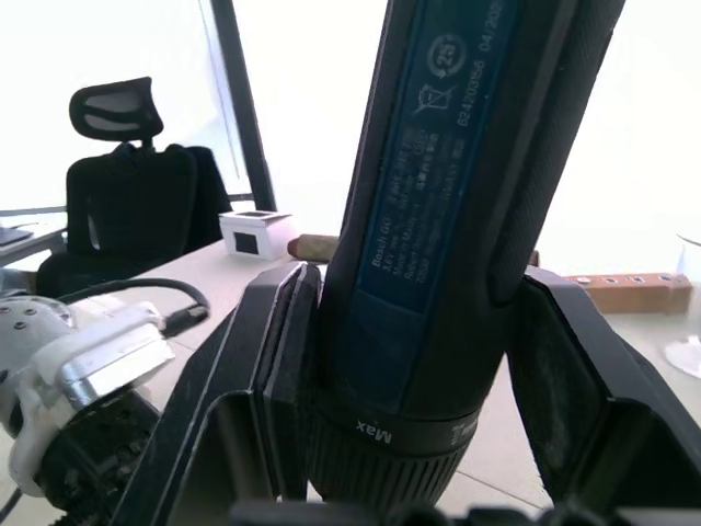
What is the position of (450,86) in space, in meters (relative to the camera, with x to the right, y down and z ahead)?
(0.014, -0.024, 0.061)

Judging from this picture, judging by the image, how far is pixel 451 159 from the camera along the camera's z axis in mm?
63

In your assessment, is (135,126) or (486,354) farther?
(135,126)

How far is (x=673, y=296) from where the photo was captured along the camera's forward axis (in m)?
0.44

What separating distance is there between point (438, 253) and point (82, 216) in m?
1.20

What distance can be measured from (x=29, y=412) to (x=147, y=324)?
58mm

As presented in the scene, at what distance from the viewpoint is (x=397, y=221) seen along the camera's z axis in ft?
0.22

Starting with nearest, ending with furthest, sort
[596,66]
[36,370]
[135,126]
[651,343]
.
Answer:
[596,66] → [36,370] → [651,343] → [135,126]

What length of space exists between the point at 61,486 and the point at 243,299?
0.581 ft

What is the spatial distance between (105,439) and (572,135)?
211 millimetres

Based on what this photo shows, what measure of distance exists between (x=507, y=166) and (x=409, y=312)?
2.8 centimetres

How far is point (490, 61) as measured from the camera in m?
0.06

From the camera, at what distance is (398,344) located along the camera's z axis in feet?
0.24

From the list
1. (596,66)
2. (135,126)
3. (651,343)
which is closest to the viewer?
(596,66)

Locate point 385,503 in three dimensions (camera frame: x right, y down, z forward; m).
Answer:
(0.007, 0.050, 0.088)

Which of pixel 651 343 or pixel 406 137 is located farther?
pixel 651 343

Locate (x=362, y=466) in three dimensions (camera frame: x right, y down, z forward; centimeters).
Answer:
(0.2, 4.2, 8.7)

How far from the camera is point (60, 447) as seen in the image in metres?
0.18

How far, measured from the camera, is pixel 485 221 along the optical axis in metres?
0.07

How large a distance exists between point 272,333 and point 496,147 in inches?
1.71

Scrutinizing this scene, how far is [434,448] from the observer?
0.276 feet

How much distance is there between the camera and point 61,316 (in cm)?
22.8

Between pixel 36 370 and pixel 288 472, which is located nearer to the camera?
pixel 288 472
